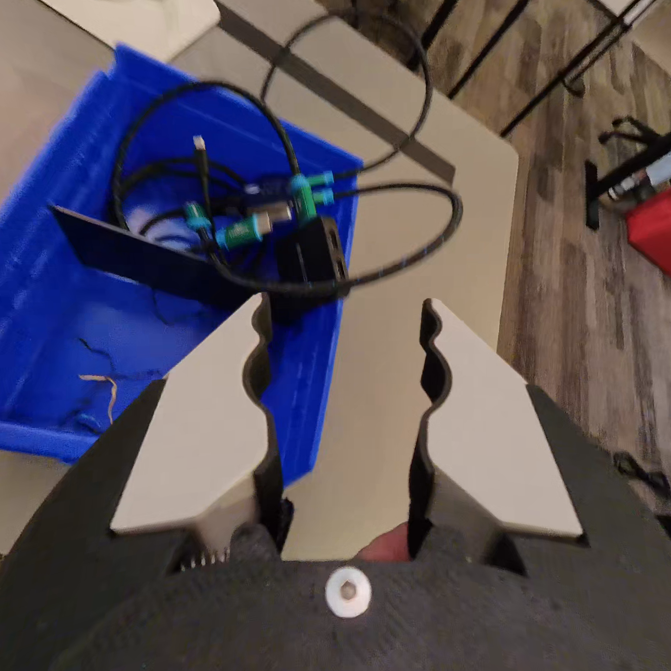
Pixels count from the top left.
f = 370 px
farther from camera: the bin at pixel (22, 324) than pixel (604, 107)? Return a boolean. False
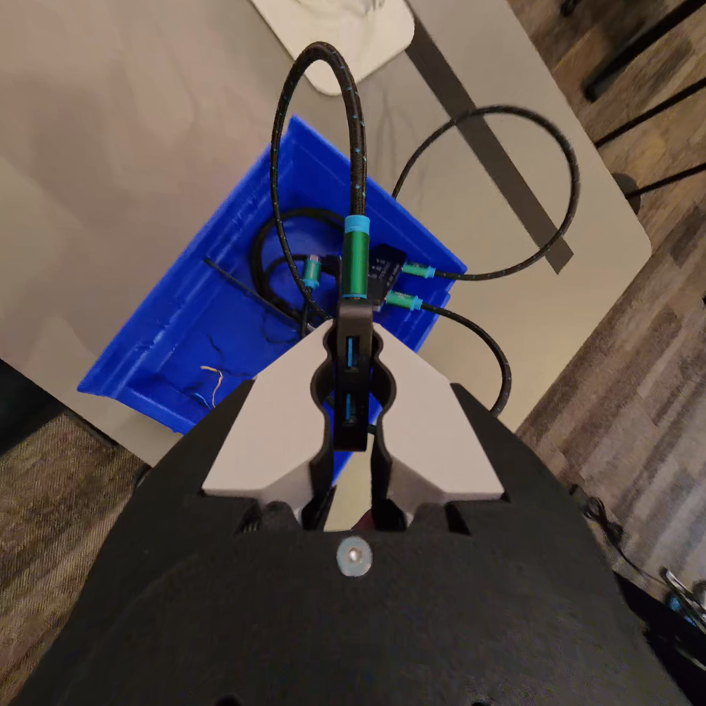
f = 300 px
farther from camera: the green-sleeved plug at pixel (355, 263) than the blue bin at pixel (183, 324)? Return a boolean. False
